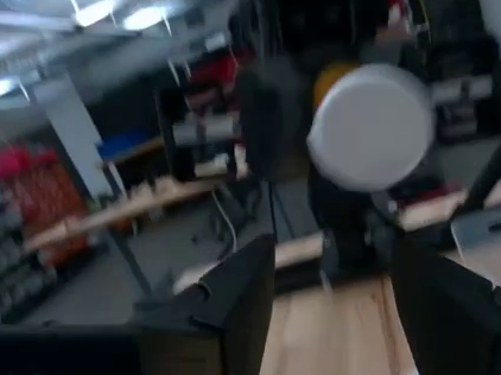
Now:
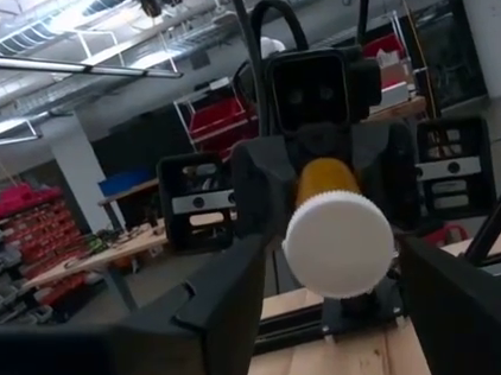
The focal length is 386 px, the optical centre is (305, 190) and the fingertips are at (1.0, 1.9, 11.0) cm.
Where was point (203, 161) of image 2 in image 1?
[205, 88]
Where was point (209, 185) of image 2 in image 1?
[212, 113]
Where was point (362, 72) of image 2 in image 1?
out of view
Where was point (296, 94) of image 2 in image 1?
[298, 16]
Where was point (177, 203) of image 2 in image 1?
[178, 132]
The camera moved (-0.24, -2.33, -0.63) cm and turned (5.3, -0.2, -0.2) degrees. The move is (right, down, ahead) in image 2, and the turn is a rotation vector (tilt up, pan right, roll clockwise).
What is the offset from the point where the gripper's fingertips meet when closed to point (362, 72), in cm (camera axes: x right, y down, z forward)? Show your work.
Match in image 1: out of view, so can't triangulate
Depth by eye ≈ 22.8 cm
Right of the camera = (x - centre x) * depth / focal length = (362 - 305) * 22.8 / 386 = 3.4 cm
Down from the camera = (y - centre y) * depth / focal length = (72 - 190) * 22.8 / 386 = -7.0 cm
Offset = (right, down, depth) - fingertips = (3.4, -7.0, 22.8) - (1.0, 1.9, 11.0) = (2.4, -8.9, 11.8) cm
Would the fingertips close on that exact spot? no
